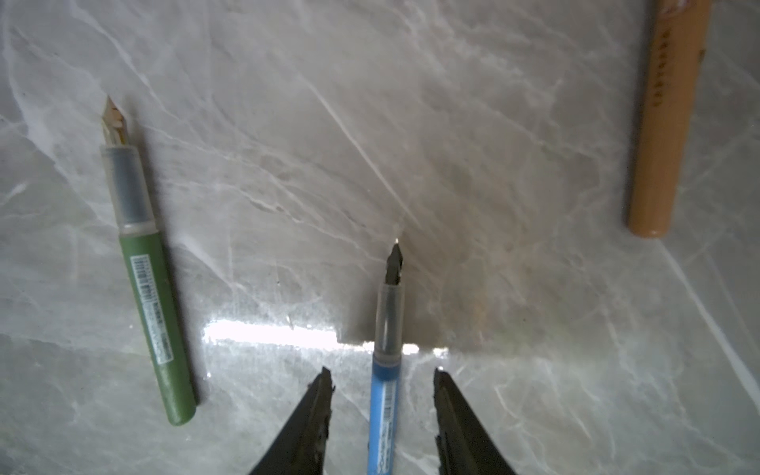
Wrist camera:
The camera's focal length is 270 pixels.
Does the green pen at 141,248 have to move left or right to be centred horizontally in the picture?
[a] left [b] right
-> b
If the gripper has to get away from the green pen at 141,248, which way should it move vertically in the image, down or up?
[a] down [b] up
-> a
quick one: in the image, would the green pen at 141,248 go down or up to get to the blue pen at 386,355?
[a] down [b] up
-> a
Horizontally, relative to the green pen at 141,248, is the blue pen at 386,355 left or right in the picture?
[a] left [b] right
-> b
